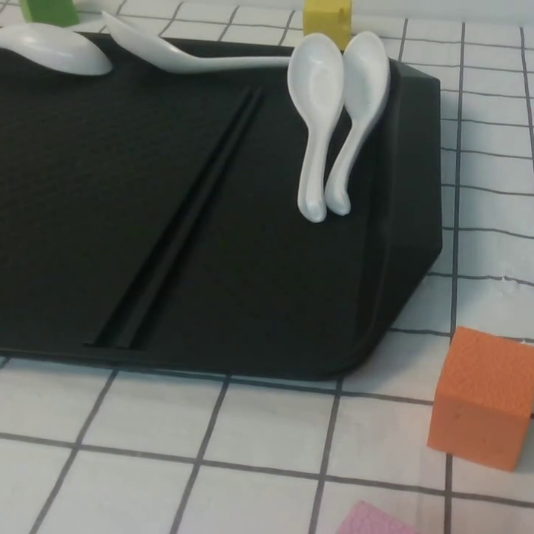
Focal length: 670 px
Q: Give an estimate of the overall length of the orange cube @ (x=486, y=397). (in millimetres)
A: It measures roughly 48 mm.
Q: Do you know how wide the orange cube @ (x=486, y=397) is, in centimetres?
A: 3.4 cm
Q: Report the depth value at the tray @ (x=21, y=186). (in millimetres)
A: Its depth is about 377 mm.
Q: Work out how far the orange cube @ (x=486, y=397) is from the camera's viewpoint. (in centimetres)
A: The orange cube @ (x=486, y=397) sits about 23.6 cm away.
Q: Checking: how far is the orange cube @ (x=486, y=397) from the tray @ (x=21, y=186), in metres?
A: Looks like 0.286 m.
